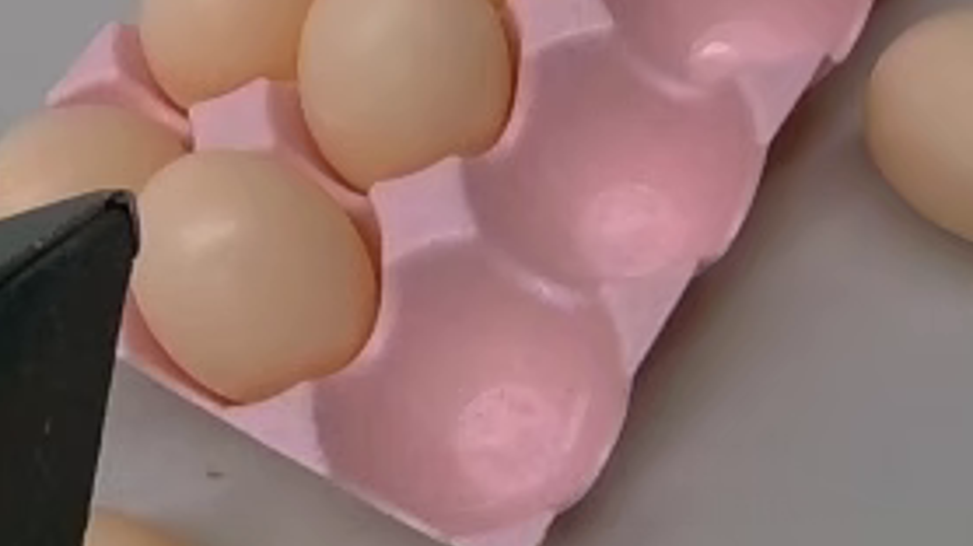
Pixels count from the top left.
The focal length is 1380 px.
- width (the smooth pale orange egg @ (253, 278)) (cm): 4
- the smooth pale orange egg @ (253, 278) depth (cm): 22
